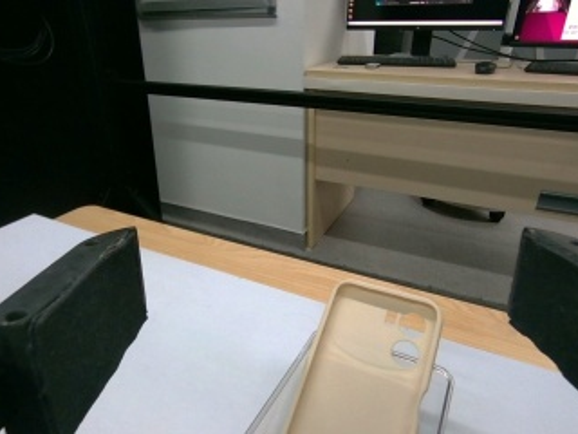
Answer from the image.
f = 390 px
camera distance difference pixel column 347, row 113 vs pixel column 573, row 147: 1 ft
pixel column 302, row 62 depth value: 4 ft
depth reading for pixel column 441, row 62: 5 ft
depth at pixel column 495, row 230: 6 ft
